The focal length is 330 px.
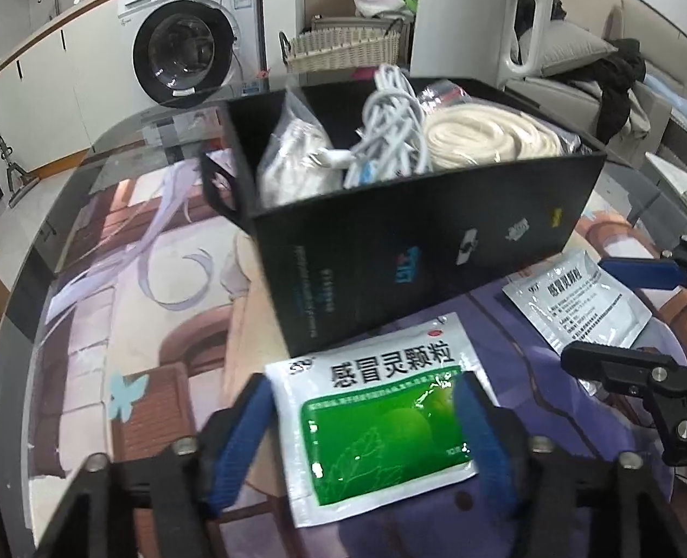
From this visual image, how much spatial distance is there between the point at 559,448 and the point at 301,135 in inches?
5.90

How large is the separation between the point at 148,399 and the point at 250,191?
102 millimetres

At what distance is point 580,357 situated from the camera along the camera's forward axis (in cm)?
11.5

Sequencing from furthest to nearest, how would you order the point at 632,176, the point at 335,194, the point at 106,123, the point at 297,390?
the point at 106,123
the point at 632,176
the point at 297,390
the point at 335,194

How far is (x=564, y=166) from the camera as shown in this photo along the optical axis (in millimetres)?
118

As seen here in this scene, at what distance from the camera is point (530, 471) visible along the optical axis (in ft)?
0.198

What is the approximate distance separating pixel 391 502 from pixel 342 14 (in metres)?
1.863

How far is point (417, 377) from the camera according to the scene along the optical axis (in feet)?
0.402

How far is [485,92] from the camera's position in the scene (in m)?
0.190

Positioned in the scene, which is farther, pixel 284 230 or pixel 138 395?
pixel 138 395

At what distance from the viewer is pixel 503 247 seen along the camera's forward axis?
14.2 cm

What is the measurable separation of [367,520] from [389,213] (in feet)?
0.338

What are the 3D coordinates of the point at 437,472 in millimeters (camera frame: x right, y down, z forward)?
(32, 67, 98)

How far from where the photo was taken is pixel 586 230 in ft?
0.645

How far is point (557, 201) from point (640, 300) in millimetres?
92

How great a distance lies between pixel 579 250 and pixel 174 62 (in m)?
1.548

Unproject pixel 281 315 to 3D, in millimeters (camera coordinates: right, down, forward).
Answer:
(-21, 12, 112)

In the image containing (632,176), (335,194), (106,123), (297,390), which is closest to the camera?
(335,194)

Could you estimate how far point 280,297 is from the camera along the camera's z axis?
10.6 centimetres

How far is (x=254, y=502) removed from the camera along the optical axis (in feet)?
0.315

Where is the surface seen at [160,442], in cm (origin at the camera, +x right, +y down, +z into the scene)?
(-7.6, 6.6, 10.9)

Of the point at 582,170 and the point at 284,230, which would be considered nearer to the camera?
the point at 284,230

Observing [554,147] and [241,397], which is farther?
[554,147]
